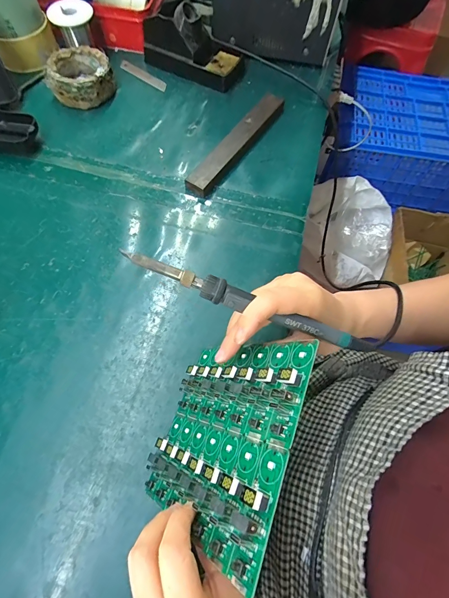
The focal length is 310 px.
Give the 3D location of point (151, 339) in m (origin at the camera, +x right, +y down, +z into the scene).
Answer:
(-0.077, 0.043, 0.329)

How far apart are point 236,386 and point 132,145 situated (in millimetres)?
371

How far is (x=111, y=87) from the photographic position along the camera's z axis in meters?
0.463

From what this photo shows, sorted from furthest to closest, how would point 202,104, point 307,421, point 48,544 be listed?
1. point 202,104
2. point 307,421
3. point 48,544

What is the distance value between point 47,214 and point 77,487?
0.301 metres

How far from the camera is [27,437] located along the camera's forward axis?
0.284 meters

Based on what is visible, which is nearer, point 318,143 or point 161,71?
point 318,143

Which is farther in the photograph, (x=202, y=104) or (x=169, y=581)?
(x=202, y=104)

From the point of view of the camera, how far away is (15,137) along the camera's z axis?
417 mm

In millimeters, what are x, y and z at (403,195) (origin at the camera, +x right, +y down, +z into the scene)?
(587, -339, 1028)

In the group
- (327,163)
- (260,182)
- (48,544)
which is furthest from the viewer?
(327,163)

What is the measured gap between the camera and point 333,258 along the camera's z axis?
816 mm

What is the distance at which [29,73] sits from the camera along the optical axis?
1.593ft

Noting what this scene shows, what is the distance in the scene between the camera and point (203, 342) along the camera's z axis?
32.7 cm

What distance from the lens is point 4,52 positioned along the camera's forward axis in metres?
0.458

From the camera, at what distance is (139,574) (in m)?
0.174

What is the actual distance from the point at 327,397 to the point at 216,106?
0.443 metres

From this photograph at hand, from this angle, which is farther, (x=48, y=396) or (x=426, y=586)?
(x=48, y=396)

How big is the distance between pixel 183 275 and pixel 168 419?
0.150m

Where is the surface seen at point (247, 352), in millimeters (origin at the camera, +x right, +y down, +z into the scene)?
(19, 45, 260)

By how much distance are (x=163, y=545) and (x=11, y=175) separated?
446 mm

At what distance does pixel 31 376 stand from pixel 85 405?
2.55 inches

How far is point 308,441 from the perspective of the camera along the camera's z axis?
1.086ft
